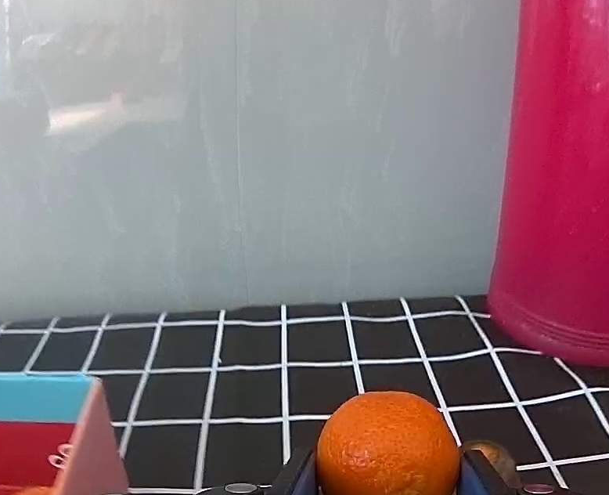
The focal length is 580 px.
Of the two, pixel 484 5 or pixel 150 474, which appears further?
pixel 484 5

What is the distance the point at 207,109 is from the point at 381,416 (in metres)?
0.290

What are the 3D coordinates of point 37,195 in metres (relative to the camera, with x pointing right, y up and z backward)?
(-0.193, 0.042, -0.390)

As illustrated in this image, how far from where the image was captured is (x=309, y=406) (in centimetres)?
28.2

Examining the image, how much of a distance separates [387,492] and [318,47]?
0.306 m

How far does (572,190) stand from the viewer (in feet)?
0.953

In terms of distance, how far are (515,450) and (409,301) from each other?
0.155m

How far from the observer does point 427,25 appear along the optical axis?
1.182 ft

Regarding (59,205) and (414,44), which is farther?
(59,205)

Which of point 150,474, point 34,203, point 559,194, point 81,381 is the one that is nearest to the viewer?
point 81,381

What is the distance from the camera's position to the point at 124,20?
0.354m

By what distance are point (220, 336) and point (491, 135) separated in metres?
0.225

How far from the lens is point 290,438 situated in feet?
0.848

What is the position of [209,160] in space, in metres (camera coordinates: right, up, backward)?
(-0.064, 0.058, -0.388)

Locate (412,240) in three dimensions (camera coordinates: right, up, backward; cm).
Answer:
(7.6, 0.6, -40.9)

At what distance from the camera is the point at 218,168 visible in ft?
1.278

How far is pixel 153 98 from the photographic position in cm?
37.3

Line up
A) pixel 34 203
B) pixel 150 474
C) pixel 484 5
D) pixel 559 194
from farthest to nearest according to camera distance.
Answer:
pixel 34 203 > pixel 484 5 > pixel 559 194 > pixel 150 474

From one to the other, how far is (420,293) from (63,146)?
0.277m

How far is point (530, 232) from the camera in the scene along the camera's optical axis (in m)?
0.318

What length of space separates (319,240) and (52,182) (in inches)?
7.75

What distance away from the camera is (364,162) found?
15.38 inches

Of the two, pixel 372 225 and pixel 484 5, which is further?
pixel 372 225
